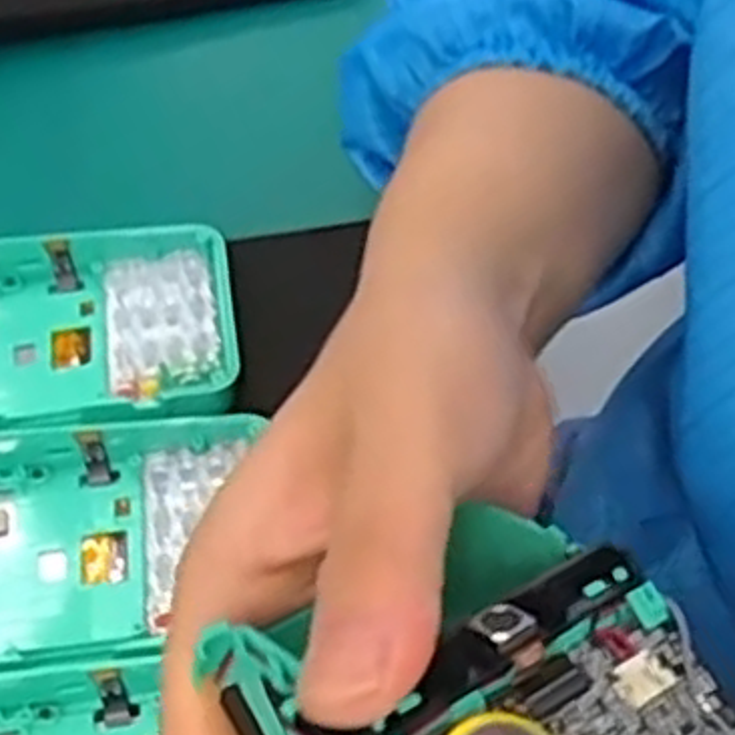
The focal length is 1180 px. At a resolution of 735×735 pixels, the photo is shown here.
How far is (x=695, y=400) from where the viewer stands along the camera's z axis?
0.856ft

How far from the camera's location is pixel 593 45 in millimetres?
333

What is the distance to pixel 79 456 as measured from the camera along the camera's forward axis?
0.358 m

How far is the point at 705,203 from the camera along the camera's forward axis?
268mm

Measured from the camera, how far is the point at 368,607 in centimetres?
19.0

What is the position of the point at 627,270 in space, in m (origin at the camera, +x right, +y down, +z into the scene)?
(0.077, -0.028, 0.358)

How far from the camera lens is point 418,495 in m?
0.210

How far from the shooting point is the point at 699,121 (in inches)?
10.69

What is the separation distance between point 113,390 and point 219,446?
4.3 cm

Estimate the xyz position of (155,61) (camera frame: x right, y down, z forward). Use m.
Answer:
(-0.091, -0.131, 0.518)

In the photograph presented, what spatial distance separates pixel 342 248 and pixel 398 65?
88 millimetres

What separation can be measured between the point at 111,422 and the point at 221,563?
13.3cm

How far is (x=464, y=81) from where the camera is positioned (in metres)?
0.334

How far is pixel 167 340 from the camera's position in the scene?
0.389m

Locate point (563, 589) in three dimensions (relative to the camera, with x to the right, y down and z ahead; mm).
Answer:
(35, 40, 208)

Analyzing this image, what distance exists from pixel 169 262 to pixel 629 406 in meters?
0.175

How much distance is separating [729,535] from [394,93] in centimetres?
17.9
